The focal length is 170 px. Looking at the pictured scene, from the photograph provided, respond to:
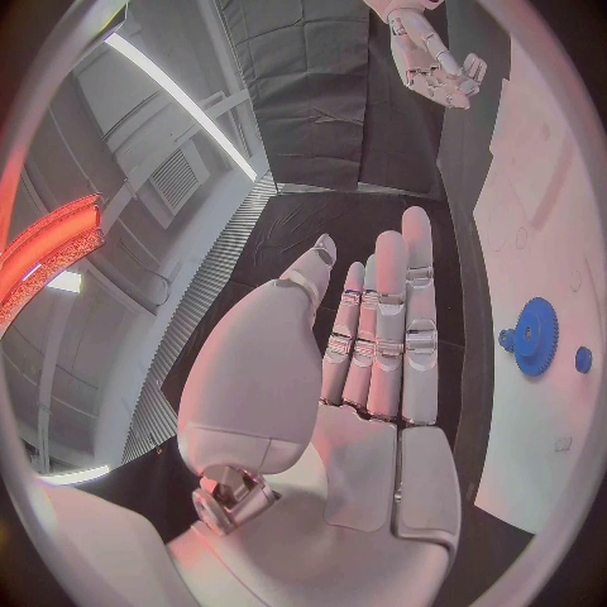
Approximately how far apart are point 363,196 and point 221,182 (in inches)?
69.52

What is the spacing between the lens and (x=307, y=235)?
1047 millimetres

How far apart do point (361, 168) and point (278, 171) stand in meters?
0.636

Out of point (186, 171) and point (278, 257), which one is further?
point (186, 171)

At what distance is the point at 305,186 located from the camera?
4.322 ft

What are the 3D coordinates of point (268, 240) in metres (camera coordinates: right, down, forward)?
(-0.261, -0.362, 1.152)

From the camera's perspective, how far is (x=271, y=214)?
1297 mm

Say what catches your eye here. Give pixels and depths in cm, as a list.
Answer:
- ribbed grey ceiling [215,266]: 121.6 cm

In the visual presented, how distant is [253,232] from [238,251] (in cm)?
17.3

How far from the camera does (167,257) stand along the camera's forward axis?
1387 millimetres

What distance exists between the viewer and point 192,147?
51.41 inches

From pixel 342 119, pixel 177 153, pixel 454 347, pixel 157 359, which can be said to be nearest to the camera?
pixel 454 347

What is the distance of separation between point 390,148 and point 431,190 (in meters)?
0.339

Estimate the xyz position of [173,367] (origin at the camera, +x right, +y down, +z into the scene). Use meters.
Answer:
(-0.756, 0.282, 0.788)

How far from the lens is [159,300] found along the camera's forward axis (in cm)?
116.5

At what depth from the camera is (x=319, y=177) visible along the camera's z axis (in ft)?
3.665

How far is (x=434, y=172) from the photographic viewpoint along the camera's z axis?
72.7cm

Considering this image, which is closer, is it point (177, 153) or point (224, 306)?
point (224, 306)
